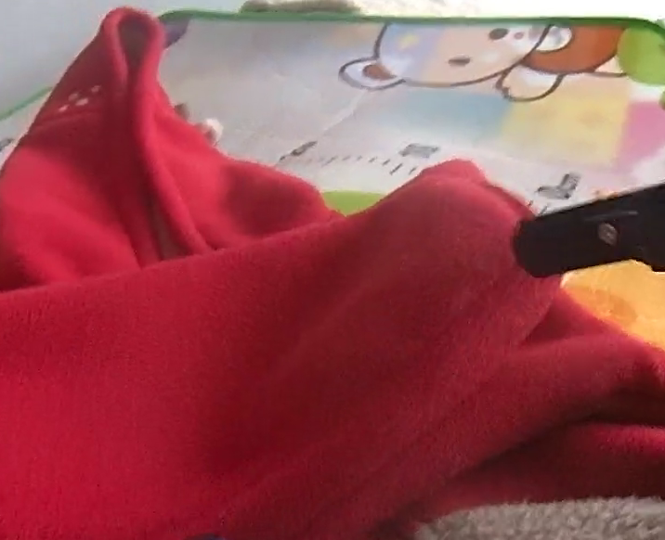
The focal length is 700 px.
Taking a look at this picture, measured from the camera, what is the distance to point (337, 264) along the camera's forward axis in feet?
0.769

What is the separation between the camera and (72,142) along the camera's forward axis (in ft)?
1.205

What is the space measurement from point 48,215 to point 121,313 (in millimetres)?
124

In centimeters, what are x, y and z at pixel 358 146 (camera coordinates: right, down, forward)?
(1.7, -9.0, 49.5)

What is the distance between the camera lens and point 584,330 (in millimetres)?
233

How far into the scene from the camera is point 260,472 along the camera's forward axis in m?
0.174

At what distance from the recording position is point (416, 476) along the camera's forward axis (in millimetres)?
185

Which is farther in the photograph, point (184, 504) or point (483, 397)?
point (483, 397)

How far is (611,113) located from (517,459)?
399 mm

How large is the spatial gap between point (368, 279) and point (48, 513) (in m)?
0.123

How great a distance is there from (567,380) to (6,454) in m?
0.169

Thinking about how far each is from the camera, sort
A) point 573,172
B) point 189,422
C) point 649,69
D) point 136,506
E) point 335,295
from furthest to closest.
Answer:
point 649,69, point 573,172, point 335,295, point 189,422, point 136,506

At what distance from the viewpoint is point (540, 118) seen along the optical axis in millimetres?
531

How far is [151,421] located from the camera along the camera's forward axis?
18.3 centimetres

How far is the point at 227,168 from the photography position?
382mm

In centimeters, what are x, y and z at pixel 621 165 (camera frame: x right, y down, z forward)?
(20.2, -7.9, 45.9)

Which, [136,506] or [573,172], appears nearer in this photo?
[136,506]

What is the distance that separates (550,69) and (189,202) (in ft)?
1.260

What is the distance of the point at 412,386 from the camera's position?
0.193 m

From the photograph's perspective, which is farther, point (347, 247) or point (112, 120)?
point (112, 120)

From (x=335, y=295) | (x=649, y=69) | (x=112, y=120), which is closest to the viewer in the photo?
(x=335, y=295)

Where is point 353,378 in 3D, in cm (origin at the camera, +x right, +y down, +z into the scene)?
(0.6, 3.0, 19.4)

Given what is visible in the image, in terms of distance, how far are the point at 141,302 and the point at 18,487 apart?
74mm
